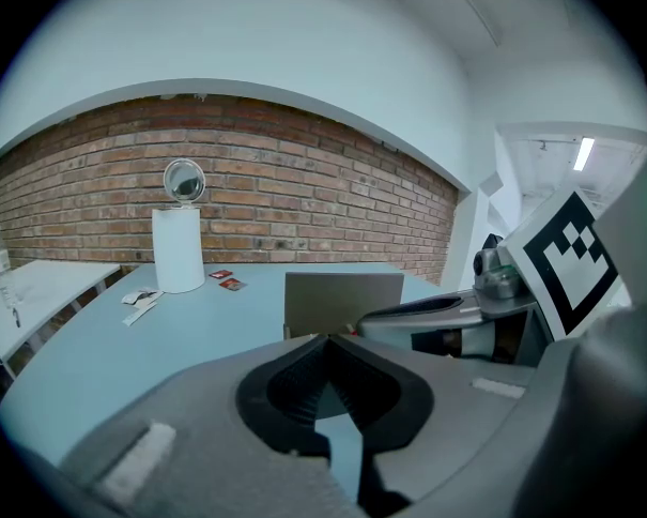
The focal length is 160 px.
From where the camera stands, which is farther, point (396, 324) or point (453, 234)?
point (453, 234)

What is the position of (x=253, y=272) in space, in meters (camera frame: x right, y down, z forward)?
(-0.243, 0.047, 0.538)

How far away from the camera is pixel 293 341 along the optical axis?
0.306ft

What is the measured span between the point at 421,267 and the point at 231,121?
1.40 m

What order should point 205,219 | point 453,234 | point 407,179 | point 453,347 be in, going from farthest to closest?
point 453,234 > point 407,179 > point 205,219 > point 453,347

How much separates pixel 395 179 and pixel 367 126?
0.34 metres

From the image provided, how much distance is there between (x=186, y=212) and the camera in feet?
1.04

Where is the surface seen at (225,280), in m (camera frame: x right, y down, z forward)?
(-0.295, 0.066, 0.439)

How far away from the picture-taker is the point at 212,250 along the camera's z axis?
0.55 m

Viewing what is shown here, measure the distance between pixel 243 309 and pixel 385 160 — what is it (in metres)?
0.92

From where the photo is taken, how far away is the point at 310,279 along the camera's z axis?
164 mm

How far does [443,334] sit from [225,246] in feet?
2.20

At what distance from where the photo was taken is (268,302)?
1.226ft

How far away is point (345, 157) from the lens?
0.67m

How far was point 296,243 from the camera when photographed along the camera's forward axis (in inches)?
26.83

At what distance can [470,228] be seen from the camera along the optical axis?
1.07 m

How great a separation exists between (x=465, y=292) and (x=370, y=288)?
0.10 m

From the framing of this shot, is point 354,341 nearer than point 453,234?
Yes

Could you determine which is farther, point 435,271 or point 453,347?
point 435,271

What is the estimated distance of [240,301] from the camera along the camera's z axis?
355mm

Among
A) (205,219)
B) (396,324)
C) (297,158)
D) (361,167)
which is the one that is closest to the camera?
(396,324)

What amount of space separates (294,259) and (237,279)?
27.8cm

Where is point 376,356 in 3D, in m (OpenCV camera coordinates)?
(0.027, 0.049, 0.072)
